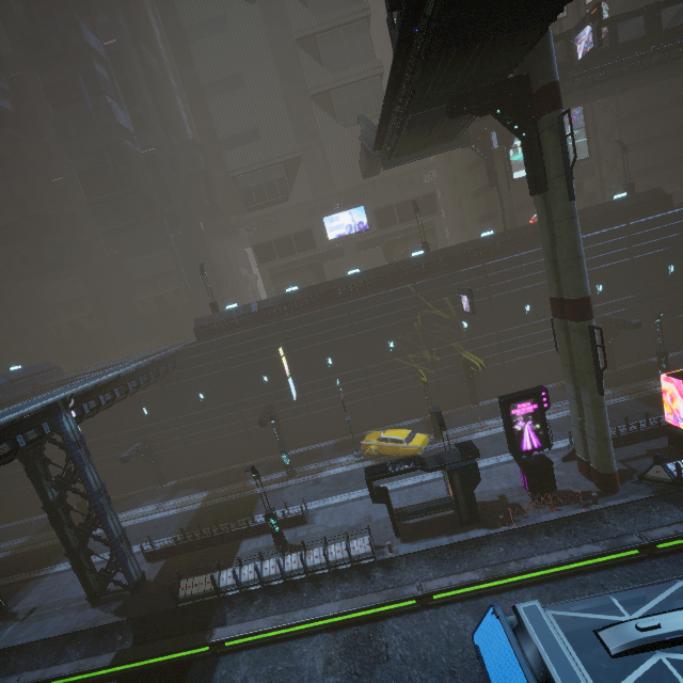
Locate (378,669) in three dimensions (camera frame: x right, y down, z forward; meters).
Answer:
(1.46, 12.99, 13.52)

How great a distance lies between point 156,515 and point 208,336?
15.0 meters

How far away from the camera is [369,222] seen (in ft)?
140

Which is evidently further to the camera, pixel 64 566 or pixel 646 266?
pixel 646 266

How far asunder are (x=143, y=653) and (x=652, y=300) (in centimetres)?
4262

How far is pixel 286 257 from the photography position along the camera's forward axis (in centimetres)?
4341

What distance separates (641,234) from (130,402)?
46489 millimetres

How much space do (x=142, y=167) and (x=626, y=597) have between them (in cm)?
5198

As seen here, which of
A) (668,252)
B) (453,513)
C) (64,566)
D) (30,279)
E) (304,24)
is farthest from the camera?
(30,279)

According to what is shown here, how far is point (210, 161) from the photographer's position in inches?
1748

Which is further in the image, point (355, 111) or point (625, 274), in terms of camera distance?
point (355, 111)

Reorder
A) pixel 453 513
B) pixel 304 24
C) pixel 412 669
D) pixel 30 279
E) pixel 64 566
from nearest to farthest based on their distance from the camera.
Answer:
pixel 412 669, pixel 453 513, pixel 64 566, pixel 304 24, pixel 30 279

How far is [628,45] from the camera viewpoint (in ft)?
86.4

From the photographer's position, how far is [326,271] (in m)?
43.8

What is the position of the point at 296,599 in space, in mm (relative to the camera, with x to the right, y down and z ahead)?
(-2276, 12936, 17141)

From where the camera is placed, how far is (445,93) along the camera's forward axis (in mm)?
14414

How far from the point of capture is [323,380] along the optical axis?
3069cm

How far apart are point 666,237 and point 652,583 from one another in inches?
1079

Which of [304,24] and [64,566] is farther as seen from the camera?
[304,24]

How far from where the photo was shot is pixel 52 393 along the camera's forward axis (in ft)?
67.3

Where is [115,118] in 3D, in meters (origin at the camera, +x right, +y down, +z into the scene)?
(-24.76, -24.41, 37.47)

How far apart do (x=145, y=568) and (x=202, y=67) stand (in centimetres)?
4981

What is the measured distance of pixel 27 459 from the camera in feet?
59.1
